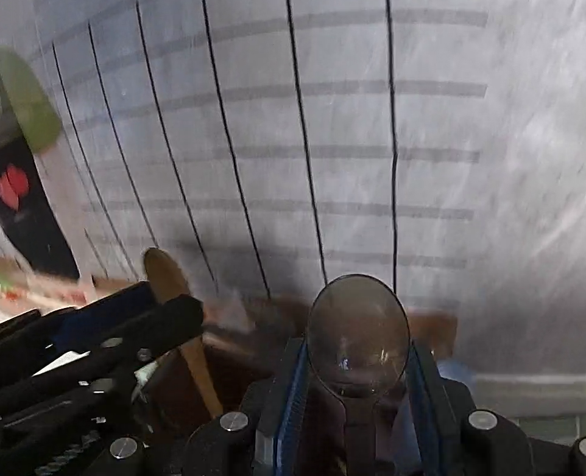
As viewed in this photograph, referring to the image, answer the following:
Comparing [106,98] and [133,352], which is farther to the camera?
[106,98]

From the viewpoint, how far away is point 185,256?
9.82 inches

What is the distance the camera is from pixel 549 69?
0.112 meters

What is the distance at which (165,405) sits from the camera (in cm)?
21.8

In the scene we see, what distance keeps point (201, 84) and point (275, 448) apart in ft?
0.528

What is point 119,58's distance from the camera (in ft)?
0.573

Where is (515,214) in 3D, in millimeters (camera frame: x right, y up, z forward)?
(103, 12, 153)

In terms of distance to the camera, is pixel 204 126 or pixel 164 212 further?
pixel 164 212

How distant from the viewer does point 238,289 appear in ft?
0.821

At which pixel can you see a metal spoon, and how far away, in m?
(358,346), 0.117 m

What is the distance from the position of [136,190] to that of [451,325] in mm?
216

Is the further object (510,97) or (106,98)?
(106,98)

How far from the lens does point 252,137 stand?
17.9 centimetres

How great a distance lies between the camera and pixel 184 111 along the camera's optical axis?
0.599ft

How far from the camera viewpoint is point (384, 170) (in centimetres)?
16.6

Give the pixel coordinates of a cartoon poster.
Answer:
(299,114)

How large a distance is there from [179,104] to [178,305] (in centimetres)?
10.1

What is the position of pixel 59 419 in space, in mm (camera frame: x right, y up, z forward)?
(-62, -44, 74)

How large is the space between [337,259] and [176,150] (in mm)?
109
